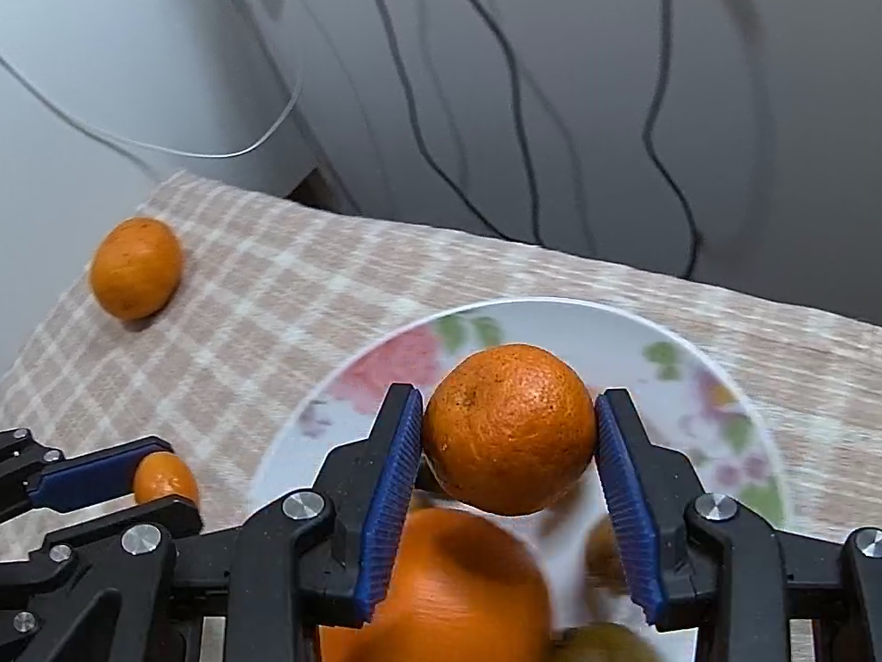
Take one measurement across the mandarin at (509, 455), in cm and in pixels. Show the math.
Actual size ≈ 3.9 cm
Opposite edges: (509, 343), (509, 516)
Apparent size = 516 − 343 = 173 px
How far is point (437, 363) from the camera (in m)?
0.204
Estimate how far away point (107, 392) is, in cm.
28.2
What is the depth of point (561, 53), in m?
0.381
